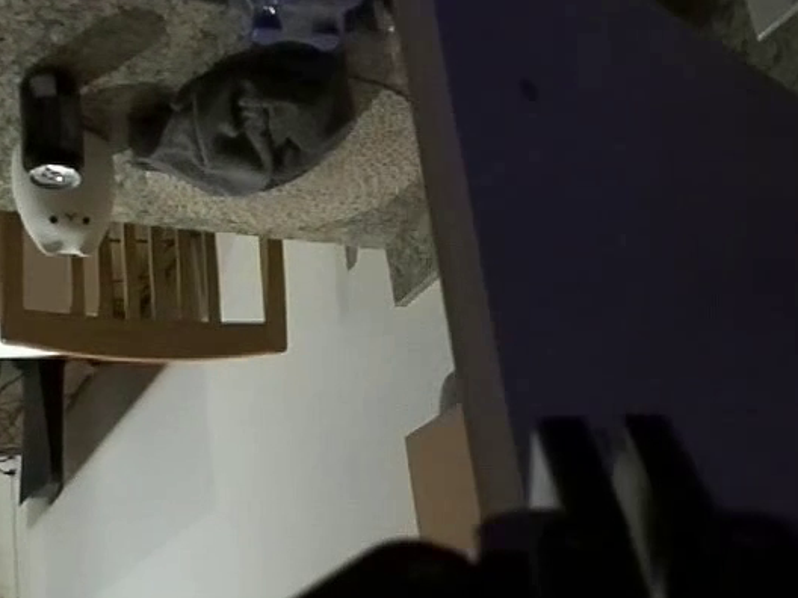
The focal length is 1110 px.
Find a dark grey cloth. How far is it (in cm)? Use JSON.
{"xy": [250, 124], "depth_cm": 123.3}
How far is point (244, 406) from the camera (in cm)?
223.5
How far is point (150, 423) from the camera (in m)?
2.727
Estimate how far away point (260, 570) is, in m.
2.154
